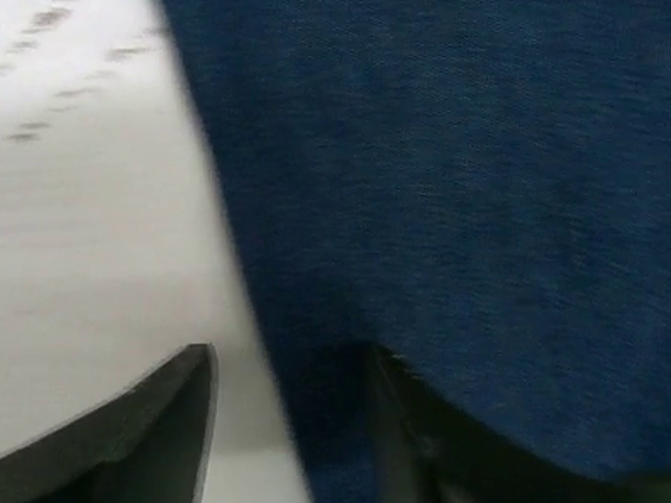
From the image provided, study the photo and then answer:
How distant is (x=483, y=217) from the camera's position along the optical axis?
139 mm

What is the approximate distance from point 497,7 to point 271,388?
94 mm

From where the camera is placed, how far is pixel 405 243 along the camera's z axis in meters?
0.140

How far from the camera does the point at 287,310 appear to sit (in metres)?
0.145

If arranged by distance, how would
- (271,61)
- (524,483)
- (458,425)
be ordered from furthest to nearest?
1. (271,61)
2. (458,425)
3. (524,483)

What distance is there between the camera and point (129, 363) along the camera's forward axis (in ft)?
0.488

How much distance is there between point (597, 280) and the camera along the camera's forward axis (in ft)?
0.465

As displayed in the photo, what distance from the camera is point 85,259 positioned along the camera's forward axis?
14.6 centimetres

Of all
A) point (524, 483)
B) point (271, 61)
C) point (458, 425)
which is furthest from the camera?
point (271, 61)

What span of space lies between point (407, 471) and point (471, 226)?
2.89 inches

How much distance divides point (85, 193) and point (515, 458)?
107 mm

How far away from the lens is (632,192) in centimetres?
14.1

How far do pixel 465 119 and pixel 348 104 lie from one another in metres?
0.024

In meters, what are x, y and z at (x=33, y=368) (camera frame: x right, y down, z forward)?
(-0.070, 0.027, 0.148)

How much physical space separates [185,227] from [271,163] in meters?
0.025

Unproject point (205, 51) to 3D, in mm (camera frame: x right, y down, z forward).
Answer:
(-27, -41, 137)

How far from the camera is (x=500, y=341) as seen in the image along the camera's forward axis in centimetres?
14.2

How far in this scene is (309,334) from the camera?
0.146 m

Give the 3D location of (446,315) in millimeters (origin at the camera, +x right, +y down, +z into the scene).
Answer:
(23, 14, 141)

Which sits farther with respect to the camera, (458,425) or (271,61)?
(271,61)

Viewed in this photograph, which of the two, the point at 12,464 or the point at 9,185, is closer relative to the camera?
the point at 12,464

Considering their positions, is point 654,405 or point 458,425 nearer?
point 458,425

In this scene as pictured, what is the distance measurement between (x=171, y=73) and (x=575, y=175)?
87mm
